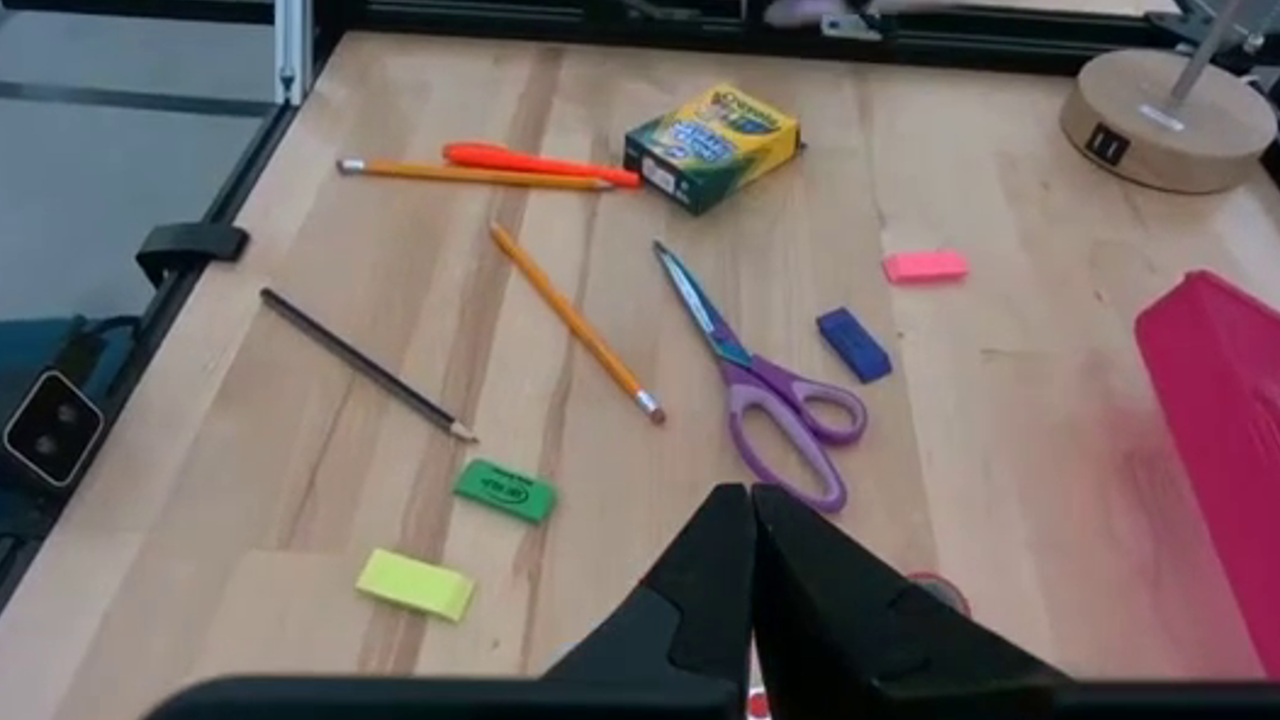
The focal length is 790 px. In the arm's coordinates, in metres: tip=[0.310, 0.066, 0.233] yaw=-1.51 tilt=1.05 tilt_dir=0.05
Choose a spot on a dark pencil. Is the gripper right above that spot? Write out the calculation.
Dark pencil: pixel (397, 387)
Going straight down, the gripper lands: below the picture
Offset right in the picture: about -0.151 m
Offset up in the picture: about 0.208 m
Picture right, in the arm's axes = (cos(yaw), sin(yaw)) = (cos(-1.51), sin(-1.51)) = (0.061, -0.998)
Picture up, in the arm's axes = (-sin(yaw), cos(yaw)) = (0.998, 0.061)
Move = offset right * picture right + offset up * picture up = -0.151 * (0.061, -0.998) + 0.208 * (0.998, 0.061) = (0.198, 0.163) m
New position = tip + move = (0.310, 0.066) + (0.198, 0.163) = (0.508, 0.229) m
Distance to move = sqrt(0.198^2 + 0.163^2) = 0.256 m
Lined up (within 0.02 m)? 0.256 >= 0.02, so no
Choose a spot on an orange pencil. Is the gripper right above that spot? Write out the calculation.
Orange pencil: pixel (514, 251)
Going straight down, the gripper lands: below the picture
Offset right in the picture: about -0.102 m
Offset up in the picture: about 0.314 m
Picture right, in the arm's axes = (cos(yaw), sin(yaw)) = (cos(-1.51), sin(-1.51)) = (0.061, -0.998)
Picture up, in the arm's axes = (-sin(yaw), cos(yaw)) = (0.998, 0.061)
Move = offset right * picture right + offset up * picture up = -0.102 * (0.061, -0.998) + 0.314 * (0.998, 0.061) = (0.307, 0.121) m
New position = tip + move = (0.310, 0.066) + (0.307, 0.121) = (0.617, 0.187) m
Distance to move = sqrt(0.307^2 + 0.121^2) = 0.330 m
Lined up (within 0.02 m)? 0.330 >= 0.02, so no
